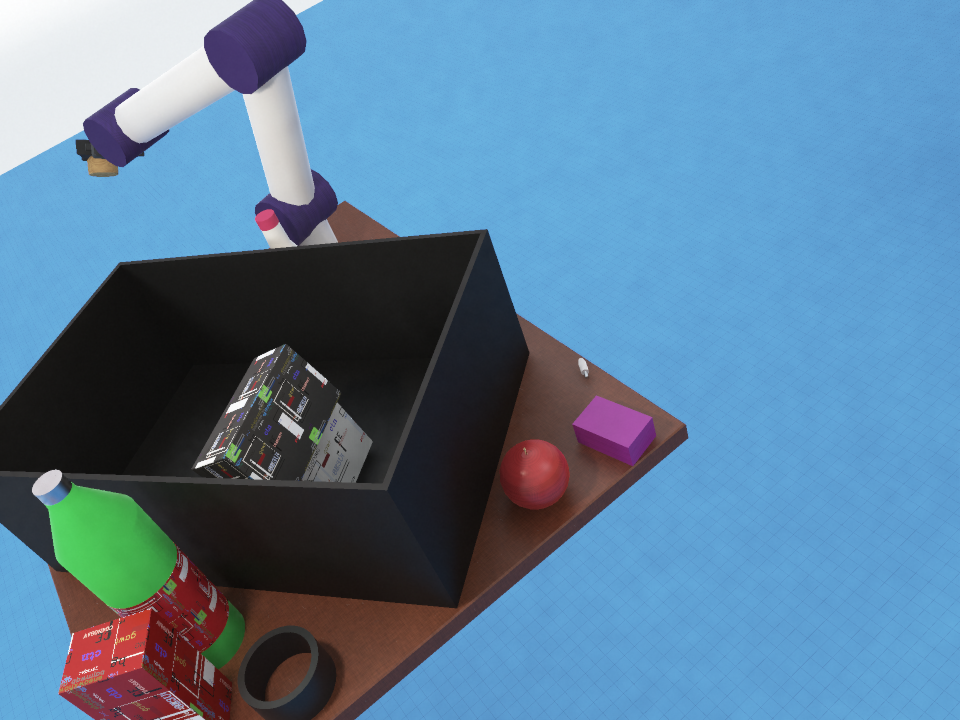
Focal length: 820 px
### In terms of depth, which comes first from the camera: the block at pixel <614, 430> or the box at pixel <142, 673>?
box

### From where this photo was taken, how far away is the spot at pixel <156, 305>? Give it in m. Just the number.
1.30

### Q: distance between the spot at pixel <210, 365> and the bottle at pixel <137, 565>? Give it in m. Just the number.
0.59

